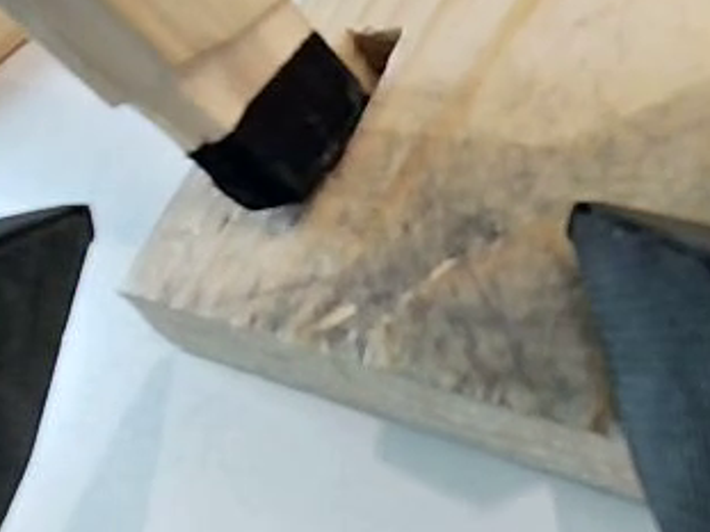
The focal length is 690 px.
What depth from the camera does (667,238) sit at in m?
0.077

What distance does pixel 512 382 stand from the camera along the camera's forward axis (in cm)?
9.7

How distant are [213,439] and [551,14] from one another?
9.9cm

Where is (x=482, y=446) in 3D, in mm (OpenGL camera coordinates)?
(20, -28, -112)

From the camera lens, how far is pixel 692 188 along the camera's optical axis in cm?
10.0

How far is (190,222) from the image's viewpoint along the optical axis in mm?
135

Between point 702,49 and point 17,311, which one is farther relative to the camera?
point 702,49

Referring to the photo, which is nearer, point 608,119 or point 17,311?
point 17,311

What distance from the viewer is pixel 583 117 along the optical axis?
0.109 m

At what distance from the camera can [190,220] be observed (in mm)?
135

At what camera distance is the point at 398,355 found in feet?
0.341

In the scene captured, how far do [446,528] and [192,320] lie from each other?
54 millimetres

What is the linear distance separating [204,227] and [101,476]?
52 millimetres

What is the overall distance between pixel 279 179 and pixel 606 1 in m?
0.065

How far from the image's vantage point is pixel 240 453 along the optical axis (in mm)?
128

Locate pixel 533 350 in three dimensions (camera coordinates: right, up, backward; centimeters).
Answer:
(2.4, -1.1, -9.8)

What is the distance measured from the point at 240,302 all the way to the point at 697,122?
7.7 centimetres

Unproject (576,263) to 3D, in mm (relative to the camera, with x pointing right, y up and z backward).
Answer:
(31, 1, -100)

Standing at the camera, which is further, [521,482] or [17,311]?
[521,482]

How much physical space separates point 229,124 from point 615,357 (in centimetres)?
6.4

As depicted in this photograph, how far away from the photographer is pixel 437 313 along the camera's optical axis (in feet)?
0.343
